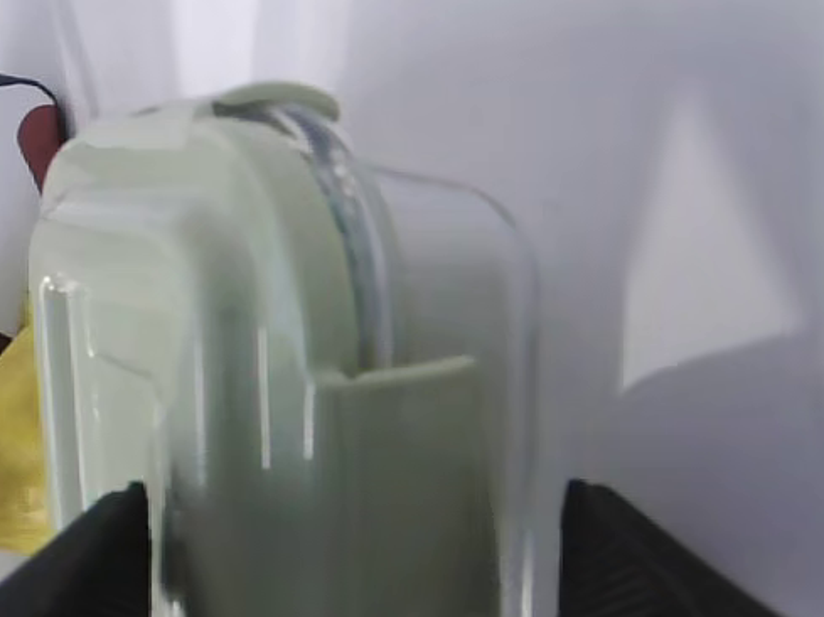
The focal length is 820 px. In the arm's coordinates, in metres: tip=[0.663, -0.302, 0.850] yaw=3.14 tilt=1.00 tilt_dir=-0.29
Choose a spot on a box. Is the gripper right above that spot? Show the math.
Box: at (319, 498)
Spot straight below the gripper: (349, 537)
Offset right in the image ≈ 0.016 m (measured in the arm's xy plane; from this camera angle, the point appears left of the landing spot)
Offset up in the image ≈ 0.014 m
Image right, in the arm's axes = (cos(yaw), sin(yaw)) = (cos(3.14), sin(3.14)) = (-1.000, 0.002)
Image up, in the arm's axes = (-sin(yaw), cos(yaw)) = (-0.002, -1.000)
Move = offset right · image right + offset up · image up = 0.016 · (-1.000, 0.002) + 0.014 · (-0.002, -1.000) = (-0.016, -0.014) m
Goal = tip + move = (0.663, -0.302) + (-0.016, -0.014) = (0.647, -0.316) m
Length of the move = √((-0.016)² + (-0.014)²) = 0.021 m
Lined up (within 0.02 m)? 0.021 ≥ 0.02, so no
